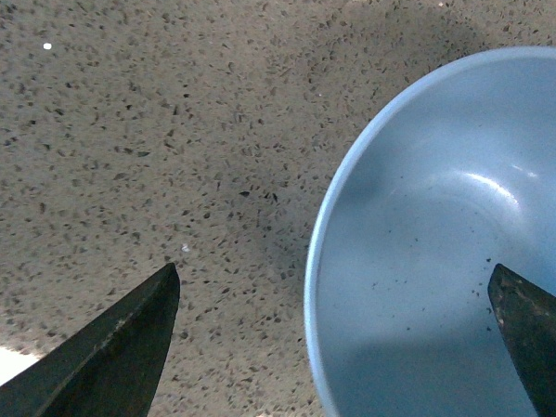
Operator: Is the gripper more to the left than the blue bowl @ (468, 177) is?
Robot: yes
Operator: How far is the blue bowl @ (468, 177) in front of your fingers, counting only the gripper's forward direction? (in cm) Tell me briefly.
Robot: The blue bowl @ (468, 177) is 5.4 centimeters ahead.
Operator: Relative to the claw's center line in the wrist camera, how far up or down is the blue bowl @ (468, 177)? (in cm) Tell me briefly.
Robot: 0.3 centimeters up in the tool frame.
